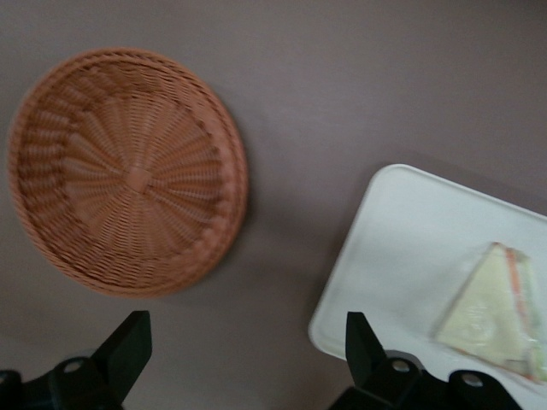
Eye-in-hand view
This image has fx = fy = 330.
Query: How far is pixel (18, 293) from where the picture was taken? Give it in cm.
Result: Close to 49.3cm.
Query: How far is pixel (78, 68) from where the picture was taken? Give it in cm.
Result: Close to 37.3cm.
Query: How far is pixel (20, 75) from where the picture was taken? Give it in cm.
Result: Close to 43.8cm.
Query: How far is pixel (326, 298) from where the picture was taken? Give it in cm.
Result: Close to 43.8cm.
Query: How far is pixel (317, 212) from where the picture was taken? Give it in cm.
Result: Close to 42.5cm.
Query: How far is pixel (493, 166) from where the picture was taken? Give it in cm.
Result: Close to 39.5cm.
